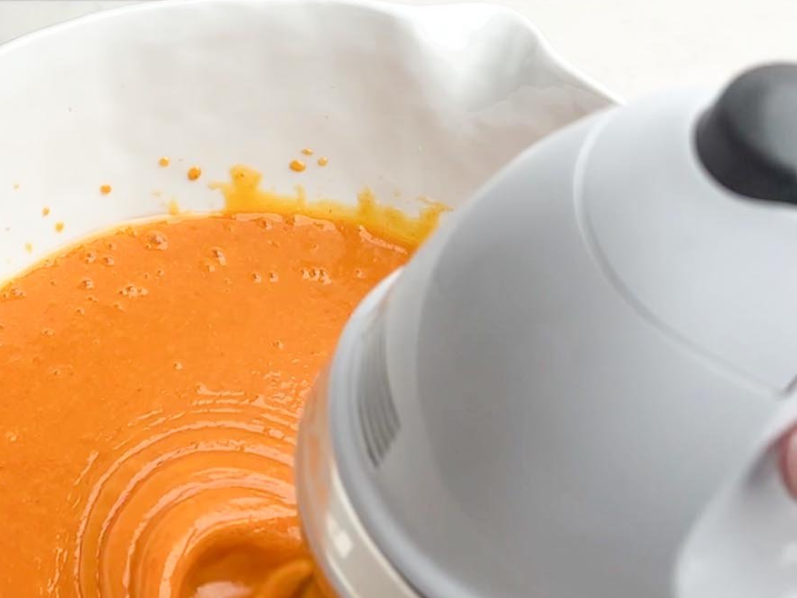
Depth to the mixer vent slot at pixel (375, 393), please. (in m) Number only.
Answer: 0.436
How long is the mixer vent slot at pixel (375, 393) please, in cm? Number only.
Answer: 3.4
